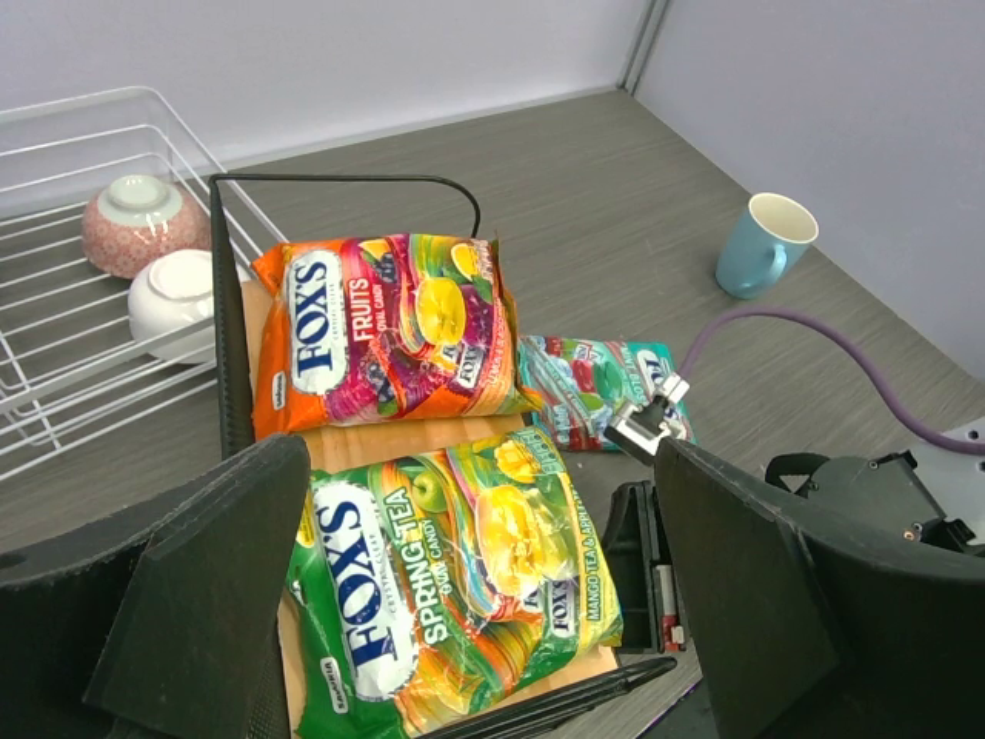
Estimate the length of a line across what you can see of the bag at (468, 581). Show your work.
Real size ≈ 13.8 cm
Opposite edges: (300, 617), (601, 554)
Apparent size = sqrt((601 - 300)^2 + (617 - 554)^2) = 308 px
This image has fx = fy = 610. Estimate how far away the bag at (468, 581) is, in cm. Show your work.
Distance = focal length * real size / apparent size = 610 * 13.8 / 308 = 27.3 cm
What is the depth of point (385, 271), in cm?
35.9
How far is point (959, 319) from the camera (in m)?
0.734
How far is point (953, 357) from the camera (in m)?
0.753
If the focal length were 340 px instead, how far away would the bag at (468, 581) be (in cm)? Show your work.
Distance = focal length * real size / apparent size = 340 * 13.8 / 308 = 15.2 cm
